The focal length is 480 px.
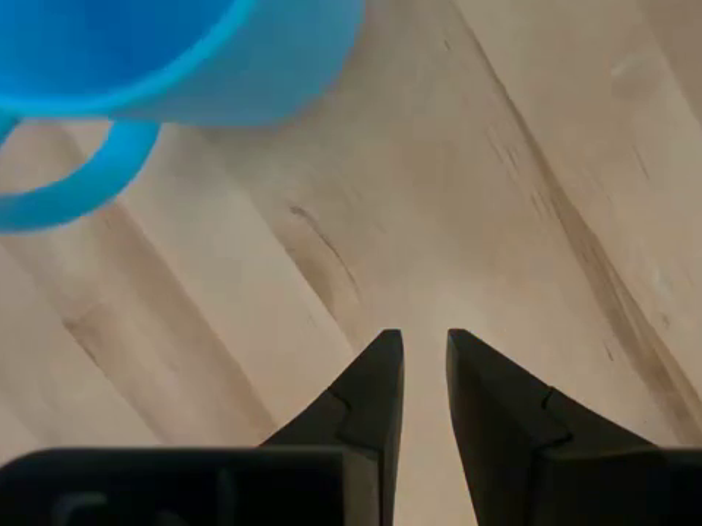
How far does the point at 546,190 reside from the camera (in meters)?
0.159

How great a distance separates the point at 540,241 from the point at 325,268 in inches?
3.03

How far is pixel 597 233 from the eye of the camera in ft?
0.523

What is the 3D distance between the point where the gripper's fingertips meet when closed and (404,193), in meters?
0.072

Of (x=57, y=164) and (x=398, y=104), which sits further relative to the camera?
(x=57, y=164)

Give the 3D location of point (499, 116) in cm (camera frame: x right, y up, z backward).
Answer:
(4.9, 4.9, -15.5)

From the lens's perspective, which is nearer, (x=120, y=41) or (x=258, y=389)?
(x=120, y=41)

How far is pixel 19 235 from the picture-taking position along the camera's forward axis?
187mm

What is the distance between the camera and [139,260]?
0.603 feet

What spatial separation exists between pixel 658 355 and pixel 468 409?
0.122 meters

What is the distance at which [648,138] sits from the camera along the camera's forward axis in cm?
15.1

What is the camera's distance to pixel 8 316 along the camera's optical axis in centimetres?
19.6

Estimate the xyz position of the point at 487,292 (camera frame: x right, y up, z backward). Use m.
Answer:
(0.049, -0.011, -0.169)

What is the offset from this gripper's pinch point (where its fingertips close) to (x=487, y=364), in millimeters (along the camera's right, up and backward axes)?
(6, 1, 24)

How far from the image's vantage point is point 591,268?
0.162 m

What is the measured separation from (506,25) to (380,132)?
0.052 metres

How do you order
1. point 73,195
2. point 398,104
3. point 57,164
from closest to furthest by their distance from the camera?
point 73,195
point 398,104
point 57,164

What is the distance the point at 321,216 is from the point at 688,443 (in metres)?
0.164

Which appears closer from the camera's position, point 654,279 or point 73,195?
point 73,195

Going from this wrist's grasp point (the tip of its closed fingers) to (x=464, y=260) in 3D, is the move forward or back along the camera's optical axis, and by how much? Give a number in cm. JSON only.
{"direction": "forward", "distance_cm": 6.0}

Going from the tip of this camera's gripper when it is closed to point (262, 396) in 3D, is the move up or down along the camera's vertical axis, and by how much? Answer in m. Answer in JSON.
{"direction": "down", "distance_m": 0.033}

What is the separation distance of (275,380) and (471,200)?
0.101 m

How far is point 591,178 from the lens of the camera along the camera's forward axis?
0.156 metres

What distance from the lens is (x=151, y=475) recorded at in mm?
35

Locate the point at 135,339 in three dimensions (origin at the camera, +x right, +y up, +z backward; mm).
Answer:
(-84, -30, -191)

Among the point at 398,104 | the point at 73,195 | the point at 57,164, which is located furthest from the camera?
the point at 57,164

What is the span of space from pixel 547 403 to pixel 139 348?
16.7 cm
